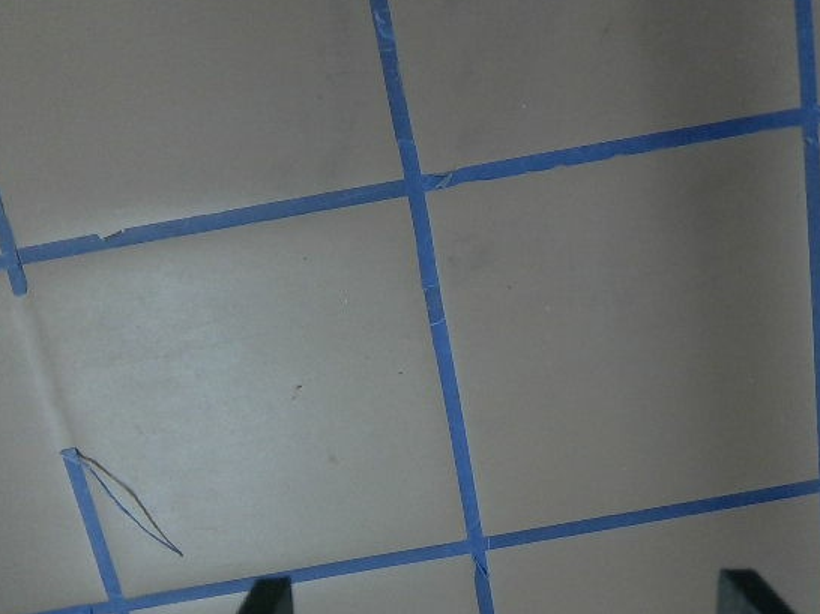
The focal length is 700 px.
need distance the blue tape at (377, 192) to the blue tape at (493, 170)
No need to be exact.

That's roughly 7 cm.

